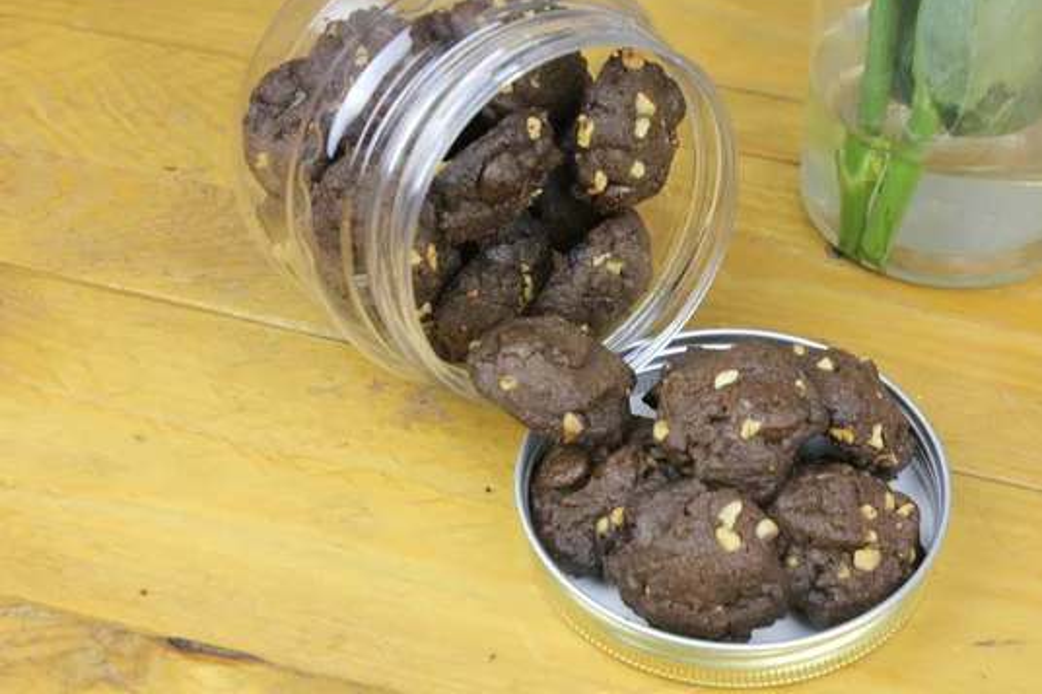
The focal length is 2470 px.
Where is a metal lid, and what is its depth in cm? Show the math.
Pixel: (780, 638)
Endpoints: (558, 607), (943, 533)
Apparent size = sqrt((943 - 558)^2 + (607 - 533)^2) = 392 px
True size: about 7.7 cm
Distance = focal length * true size / apparent size = 2470 * 7.7 / 392 = 48.5 cm
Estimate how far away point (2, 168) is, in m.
0.616
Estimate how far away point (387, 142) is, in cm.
50.3
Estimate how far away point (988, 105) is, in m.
0.543
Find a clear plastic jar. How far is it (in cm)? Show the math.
Pixel: (428, 121)
Endpoints: (242, 98), (735, 168)
Apparent size = sqrt((735 - 242)^2 + (168 - 98)^2) = 498 px
True size: about 10.6 cm
Distance = focal length * true size / apparent size = 2470 * 10.6 / 498 = 52.6 cm
